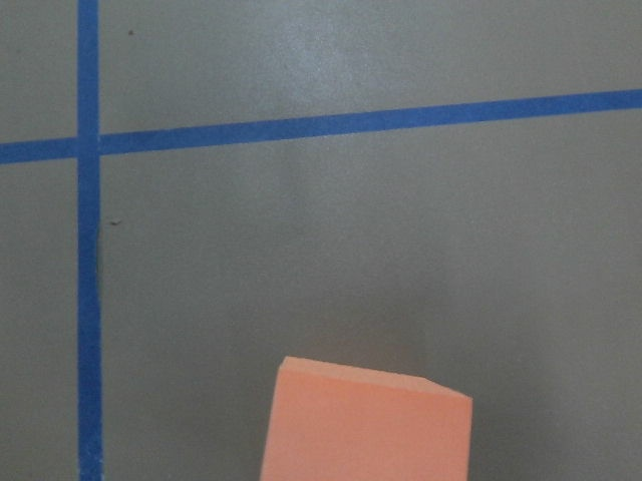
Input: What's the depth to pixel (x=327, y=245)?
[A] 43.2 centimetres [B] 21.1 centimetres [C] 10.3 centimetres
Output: B
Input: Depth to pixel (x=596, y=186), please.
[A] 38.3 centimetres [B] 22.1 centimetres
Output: B
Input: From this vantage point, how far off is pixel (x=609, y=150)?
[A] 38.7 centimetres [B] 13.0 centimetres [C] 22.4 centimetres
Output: C
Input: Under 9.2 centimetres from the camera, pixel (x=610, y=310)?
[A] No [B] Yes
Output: A
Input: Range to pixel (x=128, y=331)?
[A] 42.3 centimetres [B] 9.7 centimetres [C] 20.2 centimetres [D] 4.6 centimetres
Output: C
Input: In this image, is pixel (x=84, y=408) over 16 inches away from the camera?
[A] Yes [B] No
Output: B
